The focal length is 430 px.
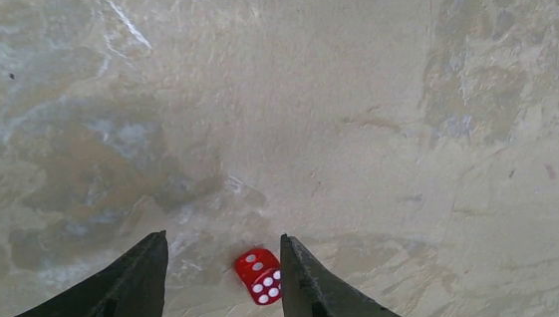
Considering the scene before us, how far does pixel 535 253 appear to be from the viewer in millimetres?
296

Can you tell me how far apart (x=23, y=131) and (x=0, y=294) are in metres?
0.061

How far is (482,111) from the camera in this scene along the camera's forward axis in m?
0.232

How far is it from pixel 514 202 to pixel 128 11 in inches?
9.57

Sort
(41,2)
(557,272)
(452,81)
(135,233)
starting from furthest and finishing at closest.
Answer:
(557,272) → (452,81) → (135,233) → (41,2)

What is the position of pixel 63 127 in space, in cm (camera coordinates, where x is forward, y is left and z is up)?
(14.0, 7.4, 1.1)

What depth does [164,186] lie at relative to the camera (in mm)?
163

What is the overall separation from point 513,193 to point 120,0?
24.1 cm

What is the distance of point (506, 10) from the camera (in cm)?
22.0

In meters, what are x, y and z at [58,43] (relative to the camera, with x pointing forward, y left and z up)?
(0.133, 0.071, 0.037)

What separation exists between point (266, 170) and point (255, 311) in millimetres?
70

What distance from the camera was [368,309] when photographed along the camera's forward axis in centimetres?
8.5

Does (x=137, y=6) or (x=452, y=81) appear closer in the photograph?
(x=137, y=6)

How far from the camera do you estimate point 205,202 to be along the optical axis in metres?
0.173

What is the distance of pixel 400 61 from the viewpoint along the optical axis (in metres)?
0.198

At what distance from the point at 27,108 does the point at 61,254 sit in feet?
0.180

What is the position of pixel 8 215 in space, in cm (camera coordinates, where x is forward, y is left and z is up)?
(13.9, 9.4, -2.0)

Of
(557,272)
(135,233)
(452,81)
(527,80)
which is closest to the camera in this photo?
(135,233)

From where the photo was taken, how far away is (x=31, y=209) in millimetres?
142

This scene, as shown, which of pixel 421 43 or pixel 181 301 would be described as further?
pixel 421 43

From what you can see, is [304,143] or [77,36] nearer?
[77,36]

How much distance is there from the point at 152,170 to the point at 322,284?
87mm

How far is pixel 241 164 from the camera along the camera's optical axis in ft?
0.576
